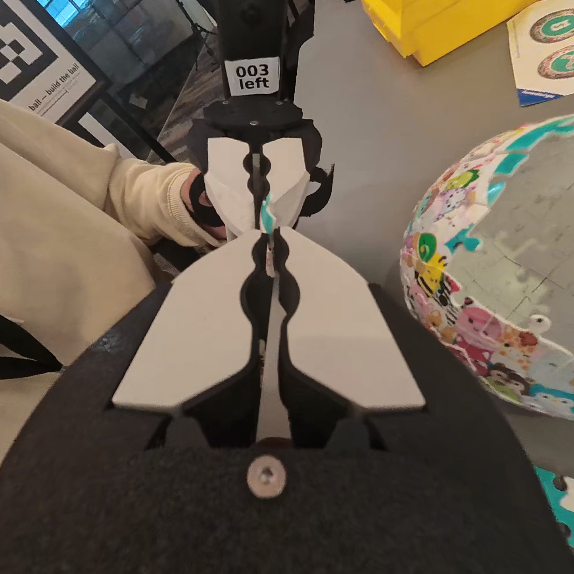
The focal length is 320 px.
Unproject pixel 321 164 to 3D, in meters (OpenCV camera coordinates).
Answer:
(0.041, -0.155, 0.386)

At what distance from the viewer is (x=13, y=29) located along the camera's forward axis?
49.1 cm

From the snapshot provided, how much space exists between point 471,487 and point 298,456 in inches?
1.11

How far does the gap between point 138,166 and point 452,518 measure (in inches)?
18.00

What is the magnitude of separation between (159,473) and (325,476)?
0.026m

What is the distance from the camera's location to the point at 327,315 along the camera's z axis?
0.086 m

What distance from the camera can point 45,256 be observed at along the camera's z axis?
0.270 m

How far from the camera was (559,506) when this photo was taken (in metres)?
0.171

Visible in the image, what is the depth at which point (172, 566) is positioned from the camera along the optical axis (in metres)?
0.044

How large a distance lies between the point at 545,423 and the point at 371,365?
173 millimetres

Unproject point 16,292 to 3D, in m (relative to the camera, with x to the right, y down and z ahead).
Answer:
(-0.221, 0.002, 0.249)

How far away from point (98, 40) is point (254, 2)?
466.3 centimetres

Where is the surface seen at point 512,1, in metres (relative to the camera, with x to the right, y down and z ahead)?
(0.240, -0.308, 0.325)

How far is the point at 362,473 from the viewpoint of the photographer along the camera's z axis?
0.054 meters

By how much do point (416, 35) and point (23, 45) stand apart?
0.659 meters

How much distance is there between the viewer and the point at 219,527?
0.047 m

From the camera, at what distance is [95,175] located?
1.201 ft

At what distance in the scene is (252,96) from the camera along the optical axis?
0.769ft
